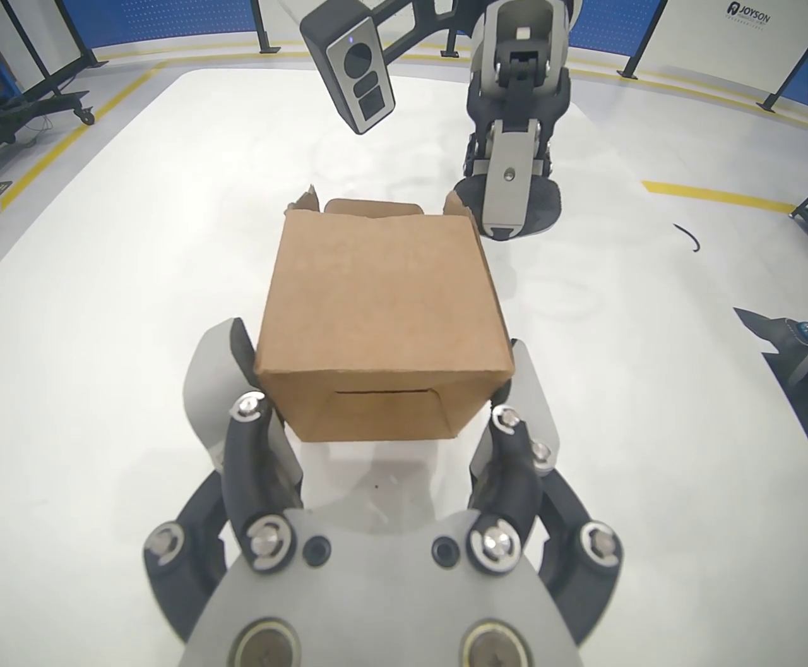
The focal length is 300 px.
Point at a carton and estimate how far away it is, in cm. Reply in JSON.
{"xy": [379, 295], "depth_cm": 10.7}
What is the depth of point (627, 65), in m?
2.223
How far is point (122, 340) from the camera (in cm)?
18.1
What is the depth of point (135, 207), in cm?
25.0
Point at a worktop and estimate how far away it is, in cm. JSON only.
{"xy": [126, 265], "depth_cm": 21.4}
